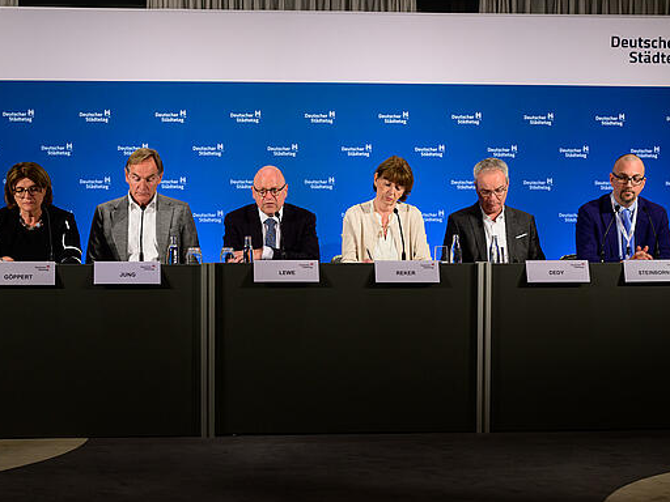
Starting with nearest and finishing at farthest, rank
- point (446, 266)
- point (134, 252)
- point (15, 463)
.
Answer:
point (15, 463) < point (446, 266) < point (134, 252)

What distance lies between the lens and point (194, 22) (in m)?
6.14

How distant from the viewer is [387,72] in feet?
20.5

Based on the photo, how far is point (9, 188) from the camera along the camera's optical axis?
5403mm

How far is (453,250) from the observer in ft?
13.7

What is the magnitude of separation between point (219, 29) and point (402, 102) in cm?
147

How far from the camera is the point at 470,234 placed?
5399 millimetres

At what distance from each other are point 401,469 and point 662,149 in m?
4.18

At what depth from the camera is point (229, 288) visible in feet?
12.6

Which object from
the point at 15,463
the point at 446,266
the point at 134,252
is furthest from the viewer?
the point at 134,252

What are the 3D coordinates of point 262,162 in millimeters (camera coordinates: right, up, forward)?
(-547, 666, 6242)

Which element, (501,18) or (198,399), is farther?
(501,18)

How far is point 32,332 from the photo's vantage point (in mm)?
3762

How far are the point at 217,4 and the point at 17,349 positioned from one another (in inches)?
145

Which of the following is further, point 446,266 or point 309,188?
point 309,188

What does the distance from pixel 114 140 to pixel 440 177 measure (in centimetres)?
247

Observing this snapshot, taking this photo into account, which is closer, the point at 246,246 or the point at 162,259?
the point at 246,246

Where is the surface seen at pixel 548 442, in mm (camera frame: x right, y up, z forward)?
(966, -865, 3750)

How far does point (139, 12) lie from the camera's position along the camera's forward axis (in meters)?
6.11

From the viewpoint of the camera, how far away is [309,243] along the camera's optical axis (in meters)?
5.51

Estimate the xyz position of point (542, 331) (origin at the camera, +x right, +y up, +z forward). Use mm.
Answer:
(987, -383, 3956)

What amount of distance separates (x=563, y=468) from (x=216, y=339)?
162cm

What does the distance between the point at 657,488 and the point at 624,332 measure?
1.11 m
